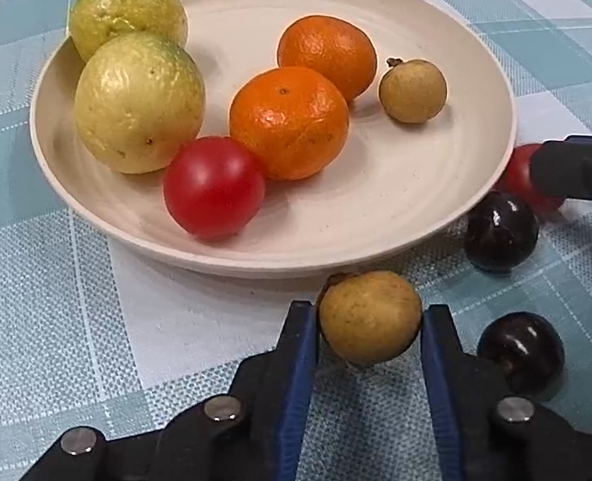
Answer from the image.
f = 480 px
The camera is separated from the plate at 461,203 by 0.161 metres.
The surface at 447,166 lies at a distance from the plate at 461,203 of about 0.044 metres.
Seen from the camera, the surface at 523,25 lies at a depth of 0.300 metres.
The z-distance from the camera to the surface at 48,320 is 0.160 metres.
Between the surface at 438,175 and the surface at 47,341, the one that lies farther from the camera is the surface at 438,175.
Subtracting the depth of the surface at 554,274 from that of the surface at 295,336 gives -0.072 metres.
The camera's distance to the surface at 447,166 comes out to 0.200 metres.
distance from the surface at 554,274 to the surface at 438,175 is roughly 0.065 metres
